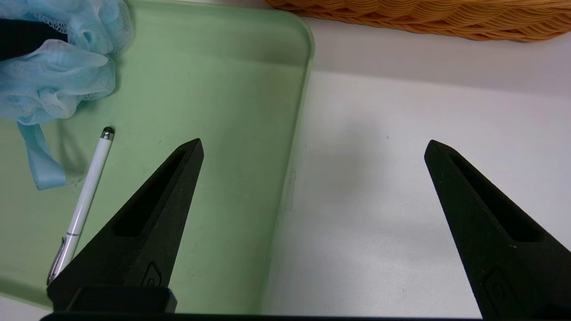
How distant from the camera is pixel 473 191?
8.7 centimetres

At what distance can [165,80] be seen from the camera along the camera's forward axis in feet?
0.840

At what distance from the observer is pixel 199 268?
228 millimetres

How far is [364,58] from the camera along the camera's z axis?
0.775 feet

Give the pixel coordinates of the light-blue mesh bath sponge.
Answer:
(53,76)

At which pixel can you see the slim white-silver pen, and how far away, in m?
(84, 196), 0.242 m

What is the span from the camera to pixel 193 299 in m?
0.225

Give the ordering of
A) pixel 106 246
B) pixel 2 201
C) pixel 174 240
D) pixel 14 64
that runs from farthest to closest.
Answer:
1. pixel 2 201
2. pixel 14 64
3. pixel 174 240
4. pixel 106 246

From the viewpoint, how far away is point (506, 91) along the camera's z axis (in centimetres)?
21.9

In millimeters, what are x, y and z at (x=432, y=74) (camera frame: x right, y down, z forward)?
(115, -70, 227)

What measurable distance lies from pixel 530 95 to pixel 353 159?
0.140 metres

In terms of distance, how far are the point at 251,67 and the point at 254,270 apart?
0.545 ft

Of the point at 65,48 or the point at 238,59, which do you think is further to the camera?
the point at 238,59

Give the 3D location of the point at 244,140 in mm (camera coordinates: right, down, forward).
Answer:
(-35, -18, 238)

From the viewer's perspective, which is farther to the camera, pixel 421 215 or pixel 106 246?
pixel 421 215

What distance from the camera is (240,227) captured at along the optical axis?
228 millimetres

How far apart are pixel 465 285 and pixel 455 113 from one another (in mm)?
127

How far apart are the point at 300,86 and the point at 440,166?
0.154 m

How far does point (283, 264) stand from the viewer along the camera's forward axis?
221mm
